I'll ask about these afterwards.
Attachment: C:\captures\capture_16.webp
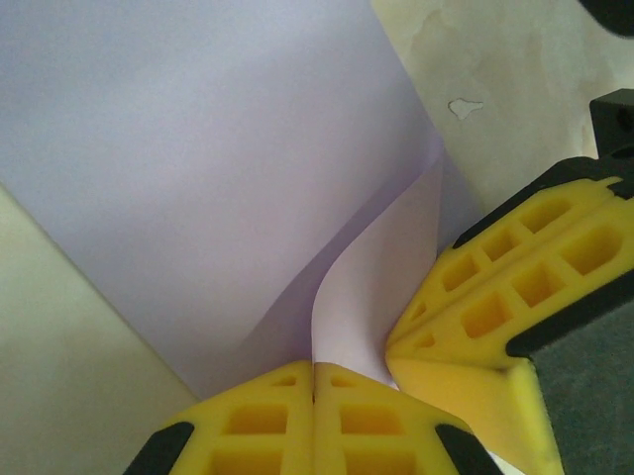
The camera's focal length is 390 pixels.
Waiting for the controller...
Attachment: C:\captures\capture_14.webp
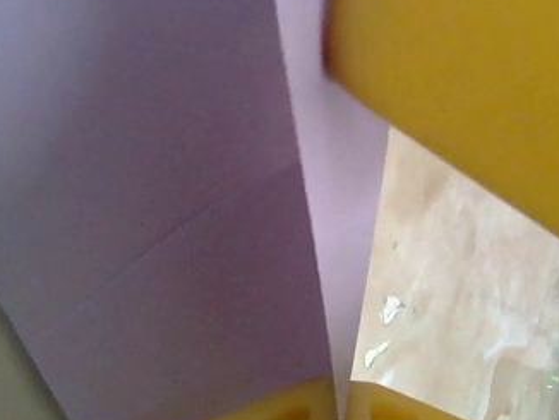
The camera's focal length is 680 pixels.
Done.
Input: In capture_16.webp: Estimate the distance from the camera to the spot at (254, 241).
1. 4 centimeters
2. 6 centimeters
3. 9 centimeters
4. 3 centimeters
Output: 3.
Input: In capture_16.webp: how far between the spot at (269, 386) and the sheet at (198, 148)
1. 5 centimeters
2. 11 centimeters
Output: 1.
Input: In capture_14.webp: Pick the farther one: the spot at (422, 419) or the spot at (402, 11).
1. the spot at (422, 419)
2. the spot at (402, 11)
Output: 1.
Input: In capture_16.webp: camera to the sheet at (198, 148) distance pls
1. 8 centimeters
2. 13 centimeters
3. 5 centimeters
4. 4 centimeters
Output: 1.
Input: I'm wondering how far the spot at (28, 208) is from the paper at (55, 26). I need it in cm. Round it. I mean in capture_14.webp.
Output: 2 centimeters.
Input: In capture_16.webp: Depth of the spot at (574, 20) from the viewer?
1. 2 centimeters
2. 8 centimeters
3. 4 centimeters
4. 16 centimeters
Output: 4.
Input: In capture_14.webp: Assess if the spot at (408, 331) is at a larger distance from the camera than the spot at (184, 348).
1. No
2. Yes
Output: 2.
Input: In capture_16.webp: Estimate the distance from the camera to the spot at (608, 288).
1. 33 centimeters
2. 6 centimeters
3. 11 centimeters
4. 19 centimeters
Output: 2.
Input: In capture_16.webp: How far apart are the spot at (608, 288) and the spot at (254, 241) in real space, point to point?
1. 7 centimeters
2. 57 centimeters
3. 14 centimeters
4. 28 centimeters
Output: 1.
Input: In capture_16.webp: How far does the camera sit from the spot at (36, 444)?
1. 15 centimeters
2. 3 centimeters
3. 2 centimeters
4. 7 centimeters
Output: 4.
